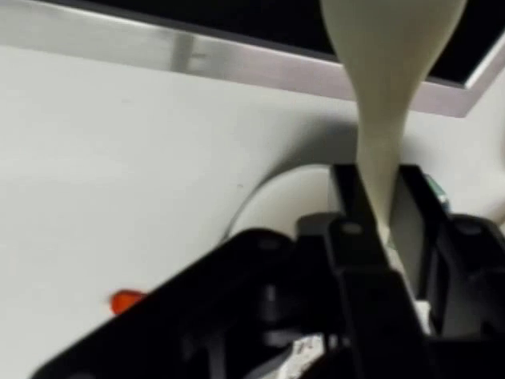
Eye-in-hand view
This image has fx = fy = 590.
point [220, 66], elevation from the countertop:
0.0 centimeters
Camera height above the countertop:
15.6 centimeters
